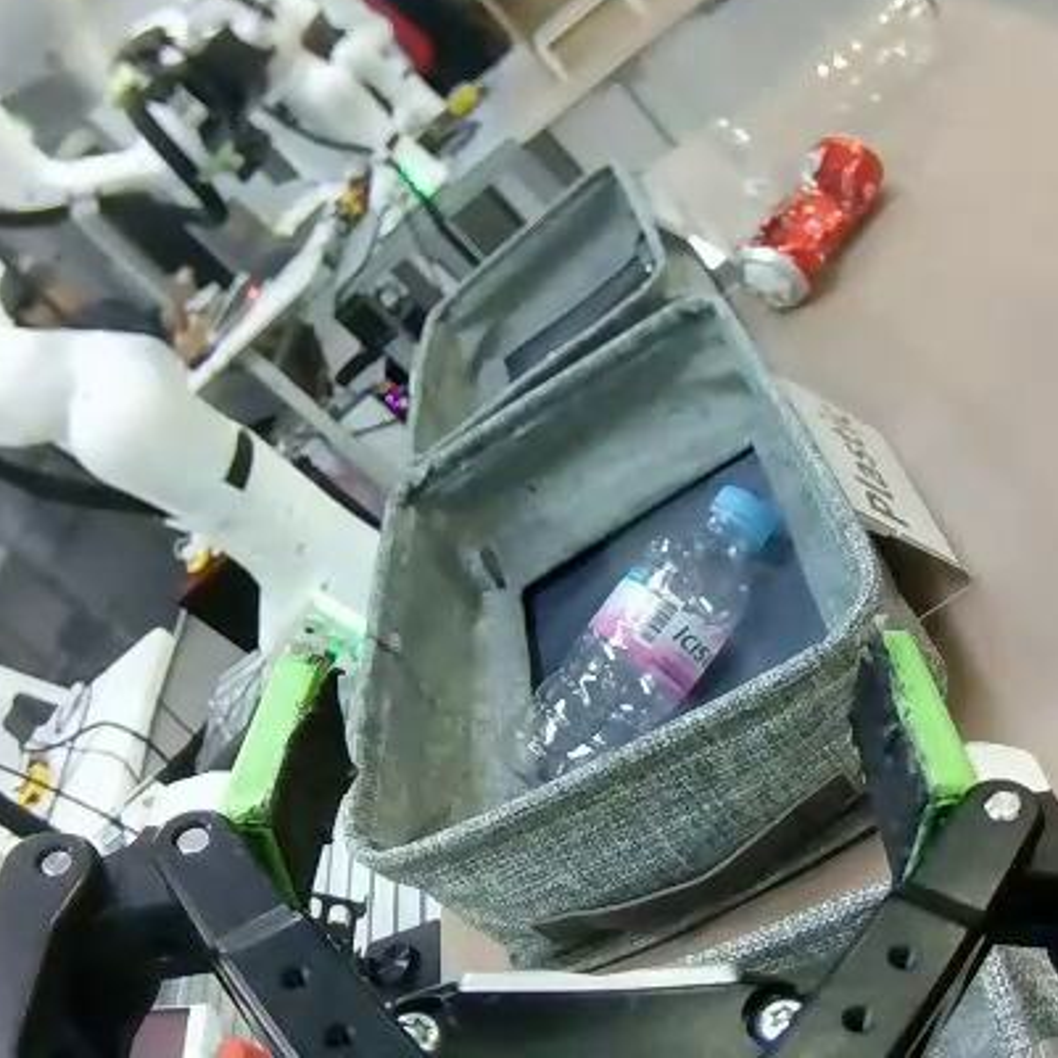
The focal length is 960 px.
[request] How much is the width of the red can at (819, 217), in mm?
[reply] 50 millimetres.
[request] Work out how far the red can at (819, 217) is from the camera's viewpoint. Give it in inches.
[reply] 23.4 inches.
